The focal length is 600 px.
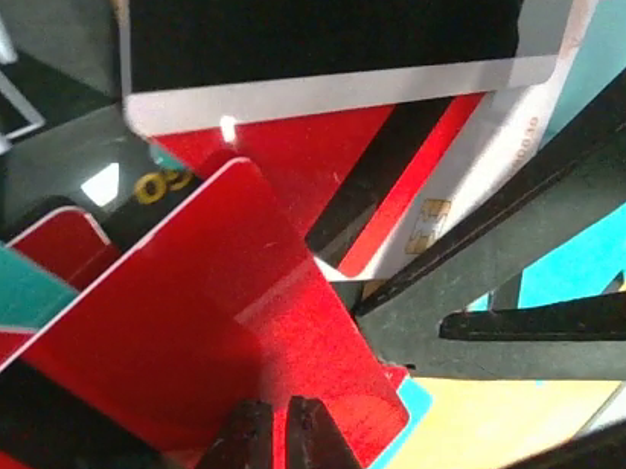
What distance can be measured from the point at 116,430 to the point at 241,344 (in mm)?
21

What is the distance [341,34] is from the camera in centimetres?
7.9

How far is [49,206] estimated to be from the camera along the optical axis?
0.212ft

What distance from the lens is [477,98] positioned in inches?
4.15

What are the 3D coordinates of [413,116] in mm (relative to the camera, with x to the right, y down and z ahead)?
(16, -19, 96)

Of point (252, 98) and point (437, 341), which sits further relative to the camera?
point (437, 341)

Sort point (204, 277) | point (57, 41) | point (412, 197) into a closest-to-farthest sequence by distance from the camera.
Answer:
1. point (57, 41)
2. point (204, 277)
3. point (412, 197)

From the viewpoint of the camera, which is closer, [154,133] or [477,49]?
[154,133]

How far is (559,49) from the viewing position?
115mm

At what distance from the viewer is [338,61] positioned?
0.265 feet

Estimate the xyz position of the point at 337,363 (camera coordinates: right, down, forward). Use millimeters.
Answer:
(4, 23, 108)

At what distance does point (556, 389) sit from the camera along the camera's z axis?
0.686ft

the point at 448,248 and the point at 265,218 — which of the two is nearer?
the point at 265,218

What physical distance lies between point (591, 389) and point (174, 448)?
195 mm

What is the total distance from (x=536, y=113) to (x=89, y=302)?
93 millimetres

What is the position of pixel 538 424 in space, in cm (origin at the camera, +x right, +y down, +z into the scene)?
(7.8, 6.6, 21.4)

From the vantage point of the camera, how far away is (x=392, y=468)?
0.155m

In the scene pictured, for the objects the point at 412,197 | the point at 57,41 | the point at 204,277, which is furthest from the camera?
the point at 412,197

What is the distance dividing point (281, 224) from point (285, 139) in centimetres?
1.3

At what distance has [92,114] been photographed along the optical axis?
0.064m

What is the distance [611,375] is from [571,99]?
0.185 feet

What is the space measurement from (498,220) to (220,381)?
0.053 meters

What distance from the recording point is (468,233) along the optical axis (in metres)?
0.106
